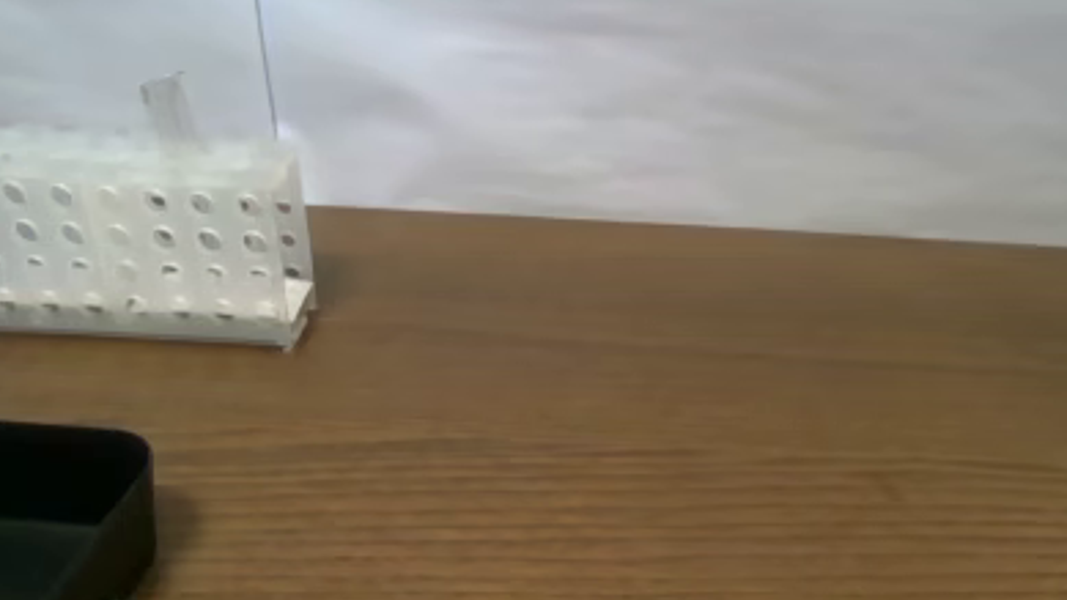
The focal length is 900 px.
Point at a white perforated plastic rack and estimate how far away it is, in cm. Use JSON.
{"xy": [89, 234], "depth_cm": 43.6}
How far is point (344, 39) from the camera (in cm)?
56.4
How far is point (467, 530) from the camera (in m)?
0.359
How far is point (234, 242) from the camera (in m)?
0.437
